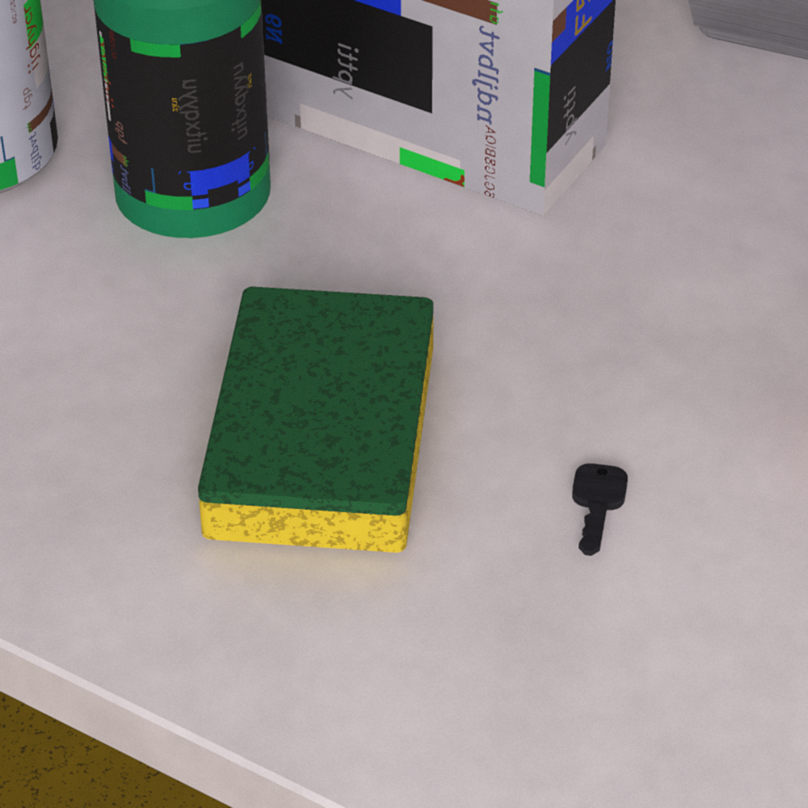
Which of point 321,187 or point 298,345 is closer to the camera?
point 298,345

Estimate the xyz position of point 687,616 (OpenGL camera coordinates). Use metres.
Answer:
(0.099, -0.075, -0.828)

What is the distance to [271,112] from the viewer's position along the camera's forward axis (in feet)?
3.414

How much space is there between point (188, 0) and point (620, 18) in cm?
26.9

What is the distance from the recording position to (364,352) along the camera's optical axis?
0.891m

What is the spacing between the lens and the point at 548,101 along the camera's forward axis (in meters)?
0.951

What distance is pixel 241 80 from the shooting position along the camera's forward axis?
3.091 feet

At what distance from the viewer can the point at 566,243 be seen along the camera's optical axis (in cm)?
97.9

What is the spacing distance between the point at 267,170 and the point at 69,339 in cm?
12.0

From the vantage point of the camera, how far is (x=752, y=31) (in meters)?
1.069

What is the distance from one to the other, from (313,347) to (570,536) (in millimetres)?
123

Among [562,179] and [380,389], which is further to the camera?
[562,179]

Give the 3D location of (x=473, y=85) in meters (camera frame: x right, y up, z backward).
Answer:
(0.029, 0.131, -0.967)

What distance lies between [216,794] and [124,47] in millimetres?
302

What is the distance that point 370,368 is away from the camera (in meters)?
0.884

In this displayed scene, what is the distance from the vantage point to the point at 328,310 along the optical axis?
2.981 ft

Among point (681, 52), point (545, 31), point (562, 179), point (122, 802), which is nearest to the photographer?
point (545, 31)
